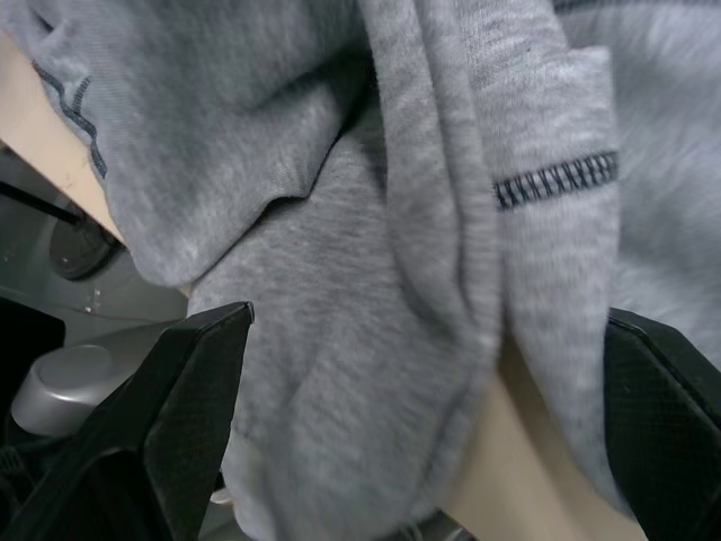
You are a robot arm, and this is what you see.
(1) Along the viewing direction, how far away is the spot at (358, 477)? Answer in a sentence.
Solution: In camera coordinates, the spot at (358, 477) has a depth of 104 millimetres.
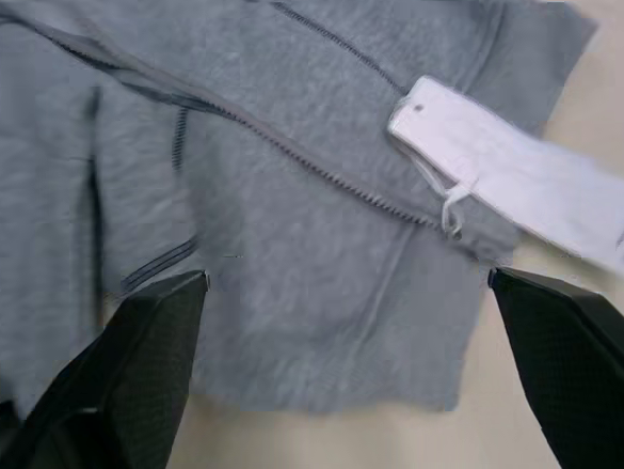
(2) Along the viewing direction, how far away is the spot at (347, 386)? Answer in a sentence.
Solution: In camera coordinates, the spot at (347, 386) has a depth of 174 millimetres.
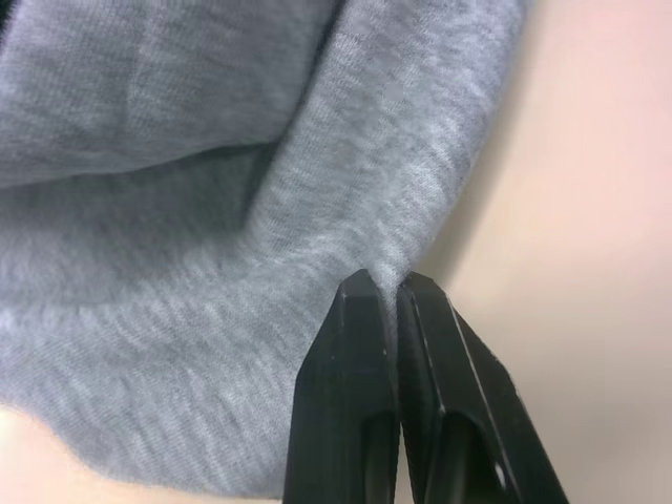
(3) Along the viewing direction, how far away is the spot at (256, 423)? Answer in a sentence.
Solution: In camera coordinates, the spot at (256, 423) has a depth of 87 millimetres.
